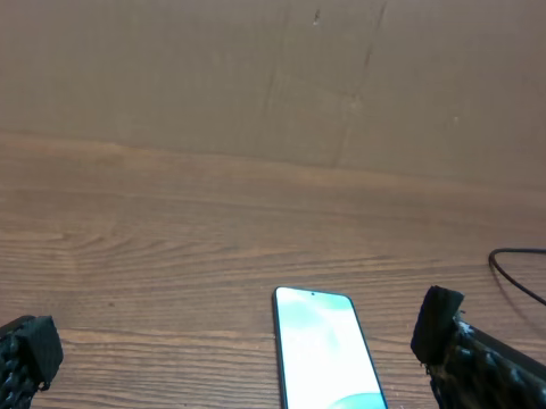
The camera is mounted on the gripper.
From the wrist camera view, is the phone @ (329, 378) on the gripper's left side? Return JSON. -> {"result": false}
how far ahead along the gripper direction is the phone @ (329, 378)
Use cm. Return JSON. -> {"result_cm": 11.8}
